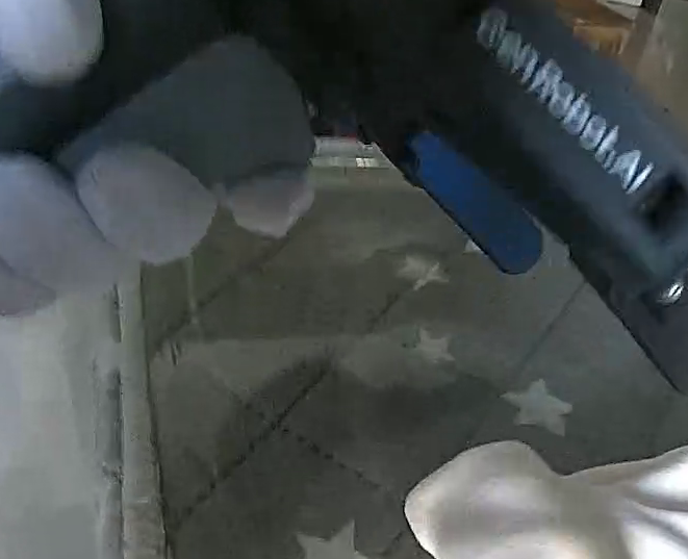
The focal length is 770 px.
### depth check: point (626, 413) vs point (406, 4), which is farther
point (626, 413)

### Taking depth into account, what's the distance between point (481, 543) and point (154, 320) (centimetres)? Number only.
14.0

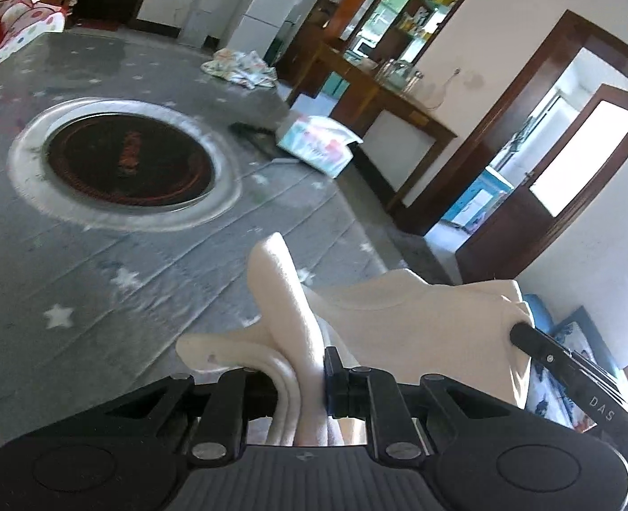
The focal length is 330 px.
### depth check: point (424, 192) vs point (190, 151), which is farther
point (424, 192)

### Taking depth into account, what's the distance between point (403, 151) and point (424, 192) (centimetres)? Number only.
38.9

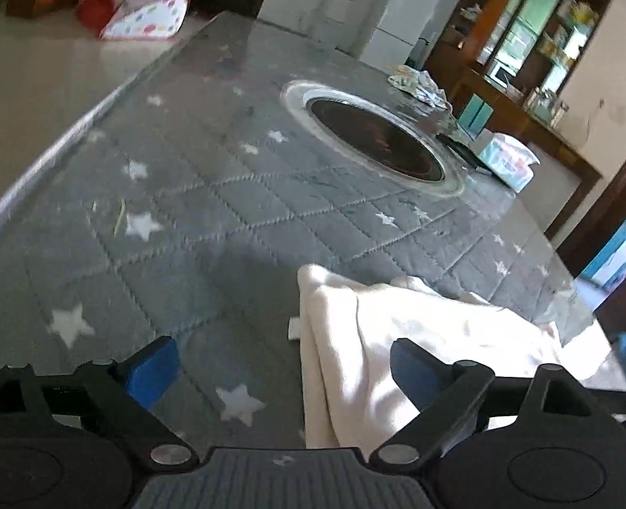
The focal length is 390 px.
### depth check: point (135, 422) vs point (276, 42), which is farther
point (276, 42)

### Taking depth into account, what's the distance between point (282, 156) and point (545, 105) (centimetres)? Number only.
247.9

